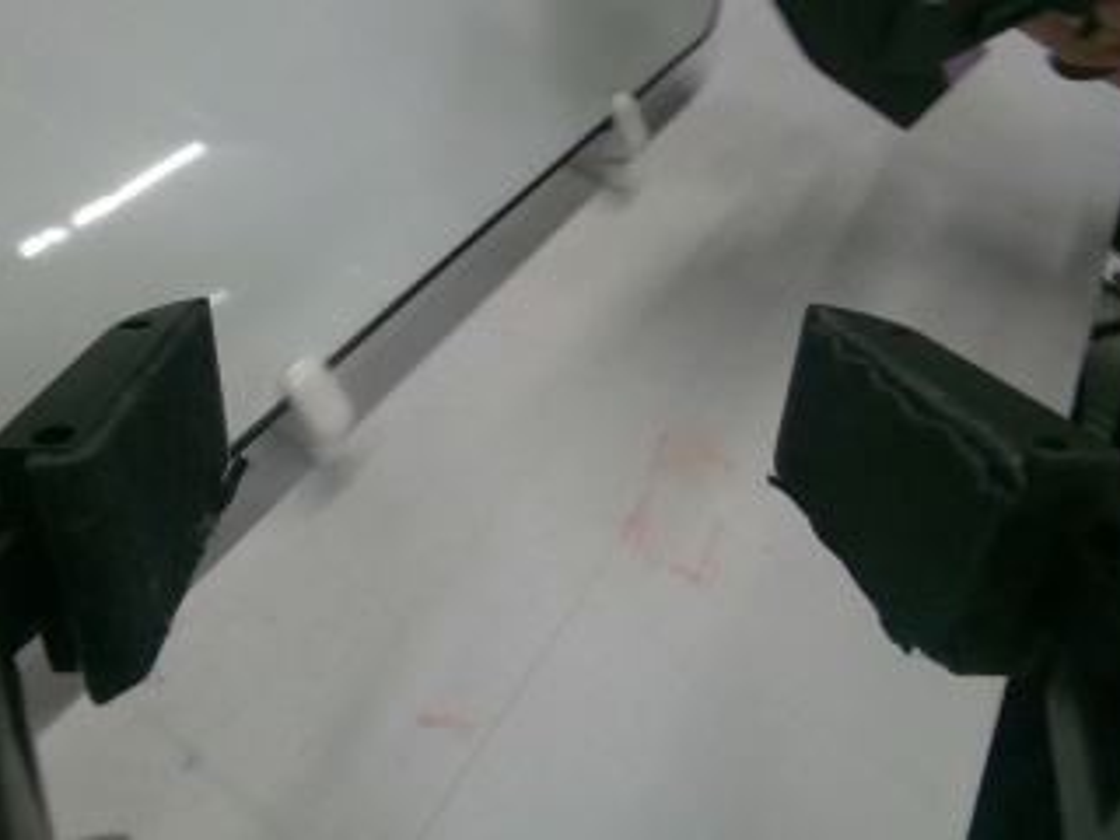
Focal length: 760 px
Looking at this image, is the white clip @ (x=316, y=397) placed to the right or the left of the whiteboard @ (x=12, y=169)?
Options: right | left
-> right
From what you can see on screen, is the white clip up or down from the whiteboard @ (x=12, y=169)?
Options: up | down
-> down
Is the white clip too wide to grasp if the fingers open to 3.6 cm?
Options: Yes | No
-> No
